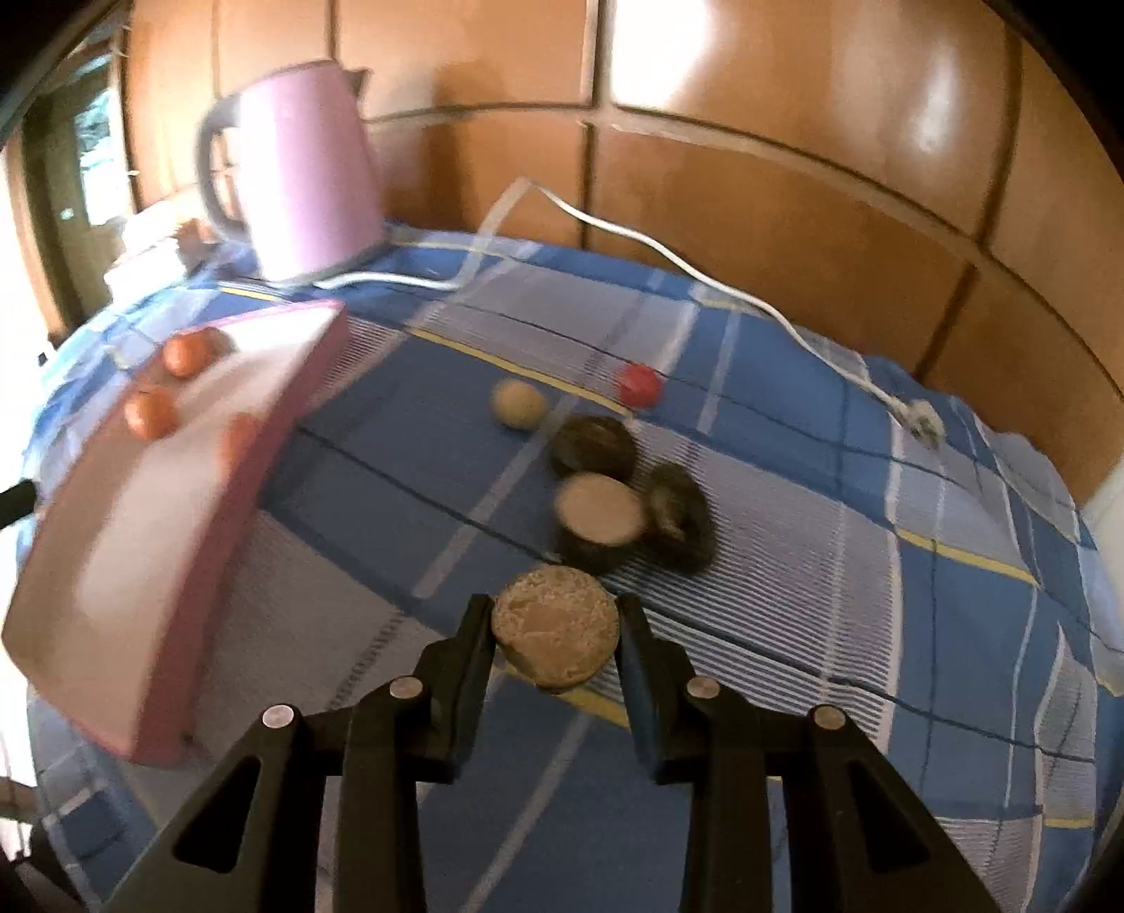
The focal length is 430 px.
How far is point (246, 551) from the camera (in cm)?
16.9
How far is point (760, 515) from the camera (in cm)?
20.4
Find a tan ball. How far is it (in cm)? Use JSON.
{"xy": [518, 402], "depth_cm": 22.0}
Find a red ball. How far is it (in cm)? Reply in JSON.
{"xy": [640, 385], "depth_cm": 23.9}
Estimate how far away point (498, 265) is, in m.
0.36
